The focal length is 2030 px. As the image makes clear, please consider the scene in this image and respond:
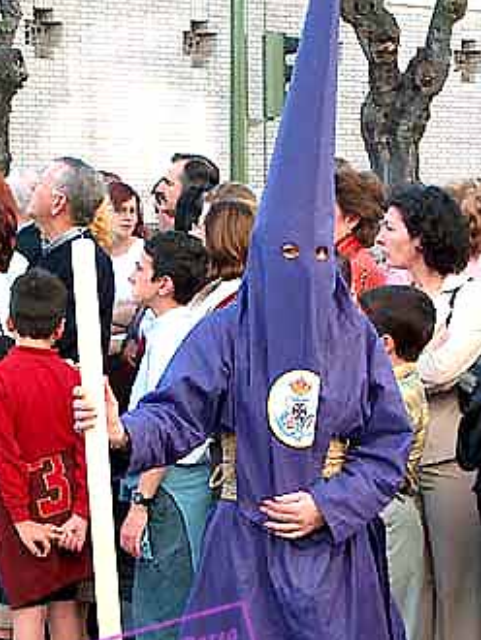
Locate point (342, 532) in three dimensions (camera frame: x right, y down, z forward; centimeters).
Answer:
(26, 53, 507)

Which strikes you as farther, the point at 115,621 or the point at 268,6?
the point at 268,6

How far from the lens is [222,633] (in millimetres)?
5096

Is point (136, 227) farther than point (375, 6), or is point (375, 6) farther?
point (375, 6)

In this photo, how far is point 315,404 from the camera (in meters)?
5.08

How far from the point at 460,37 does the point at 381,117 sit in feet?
31.2

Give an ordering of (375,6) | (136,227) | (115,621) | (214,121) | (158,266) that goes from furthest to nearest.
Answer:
(214,121), (375,6), (136,227), (158,266), (115,621)

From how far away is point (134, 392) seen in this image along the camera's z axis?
7.28 meters

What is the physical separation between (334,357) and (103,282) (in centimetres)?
298

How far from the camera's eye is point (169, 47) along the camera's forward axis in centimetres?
2692

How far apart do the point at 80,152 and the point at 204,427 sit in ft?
68.1

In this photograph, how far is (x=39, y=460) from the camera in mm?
7109

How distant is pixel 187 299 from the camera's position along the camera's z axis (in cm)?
712

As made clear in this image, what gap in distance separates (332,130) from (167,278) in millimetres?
2128

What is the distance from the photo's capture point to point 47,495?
7.14 m

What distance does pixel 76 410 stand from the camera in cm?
470

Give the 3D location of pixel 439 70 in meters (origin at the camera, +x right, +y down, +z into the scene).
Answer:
(2.14, -2.67, 21.95)

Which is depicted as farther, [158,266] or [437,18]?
[437,18]

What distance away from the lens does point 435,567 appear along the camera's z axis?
6.97 metres

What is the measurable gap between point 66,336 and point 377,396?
9.41 ft

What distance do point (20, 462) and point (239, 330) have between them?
213 cm

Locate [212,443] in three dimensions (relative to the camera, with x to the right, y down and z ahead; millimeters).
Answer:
(-77, 335, 5519)

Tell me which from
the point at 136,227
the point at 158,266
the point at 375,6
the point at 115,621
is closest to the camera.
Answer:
the point at 115,621
